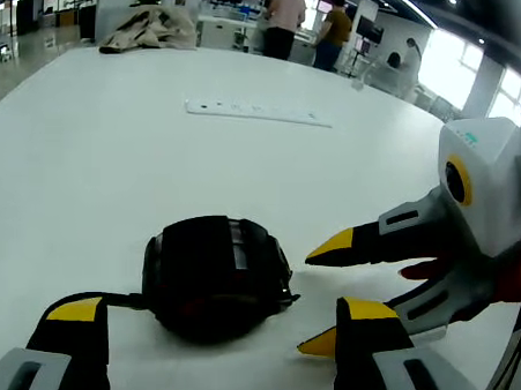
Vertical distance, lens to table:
18 cm
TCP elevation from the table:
7 cm
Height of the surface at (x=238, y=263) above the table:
8 cm
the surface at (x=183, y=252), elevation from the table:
8 cm
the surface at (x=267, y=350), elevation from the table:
0 cm
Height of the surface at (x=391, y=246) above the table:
8 cm
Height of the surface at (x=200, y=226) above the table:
8 cm
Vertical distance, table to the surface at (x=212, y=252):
8 cm
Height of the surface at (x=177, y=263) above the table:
8 cm
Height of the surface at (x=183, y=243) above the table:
8 cm
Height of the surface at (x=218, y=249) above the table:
8 cm
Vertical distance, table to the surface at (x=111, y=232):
0 cm
